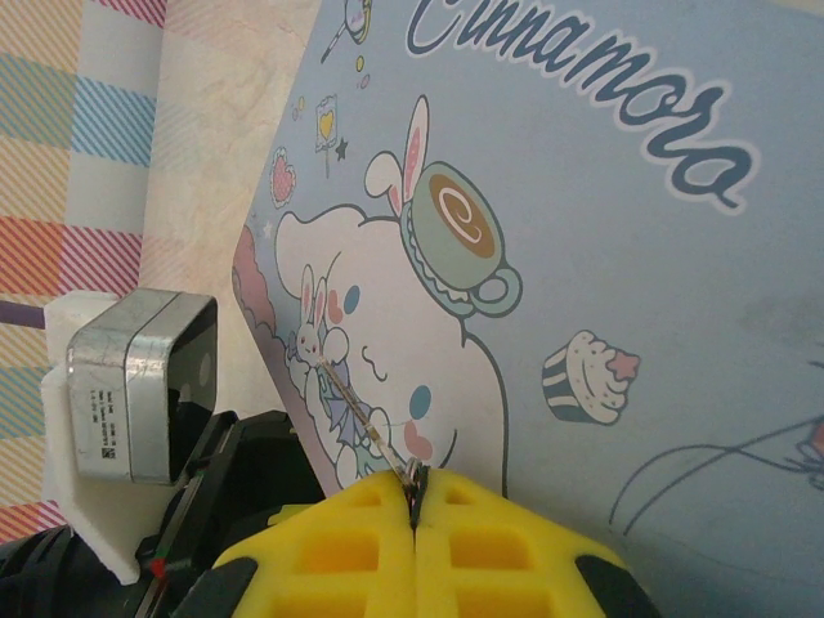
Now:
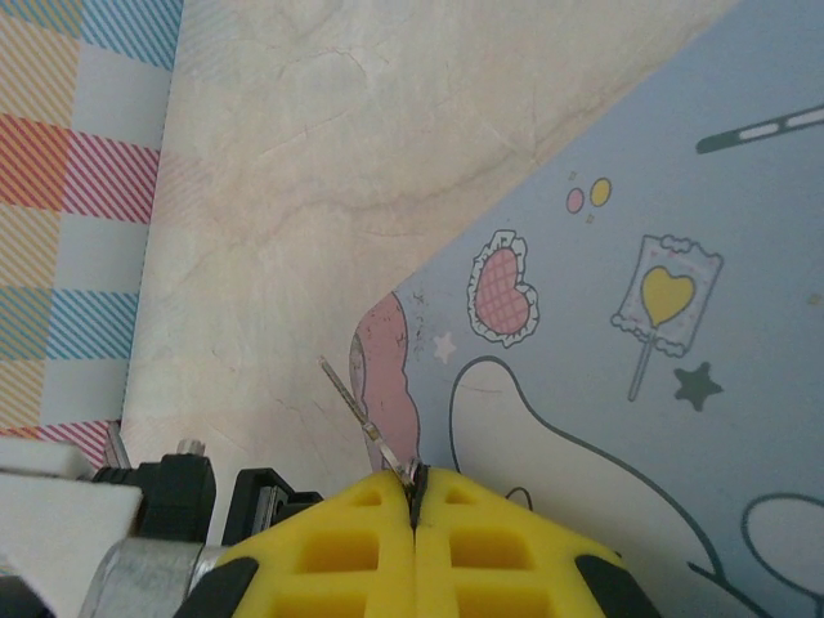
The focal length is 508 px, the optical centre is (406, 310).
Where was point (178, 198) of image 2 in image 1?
[158, 268]
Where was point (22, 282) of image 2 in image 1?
[23, 362]
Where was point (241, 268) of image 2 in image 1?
hidden
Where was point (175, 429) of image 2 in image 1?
hidden
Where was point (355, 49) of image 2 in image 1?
[276, 117]
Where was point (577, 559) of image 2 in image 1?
on the gripper
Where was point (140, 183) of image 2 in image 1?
[127, 264]
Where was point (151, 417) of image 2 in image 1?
hidden
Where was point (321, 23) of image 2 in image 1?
[253, 104]
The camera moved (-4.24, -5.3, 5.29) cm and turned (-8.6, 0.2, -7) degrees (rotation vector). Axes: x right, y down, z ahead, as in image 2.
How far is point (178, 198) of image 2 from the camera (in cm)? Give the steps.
Match in image 1: (158, 268)
Lens distortion: small
Without the rotation = (158, 268) rotated by (8.6, -0.2, 7) degrees = (161, 158)
Parallax in y = 158 - 198 = -40 px
Pixels from centre = 158 - 310 = -152 px
Depth = (focal length * move down - pixels from centre * move ahead) / parallax = (508 * (-5.3) - (-152) * 5.29) / (-40) = (-2692.4 - (-804.08)) / (-40) = -1888.32 / (-40) = 47.2 cm
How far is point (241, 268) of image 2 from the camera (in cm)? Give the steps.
Match in image 1: hidden, so can't triangulate
Depth ~ 35.6 cm
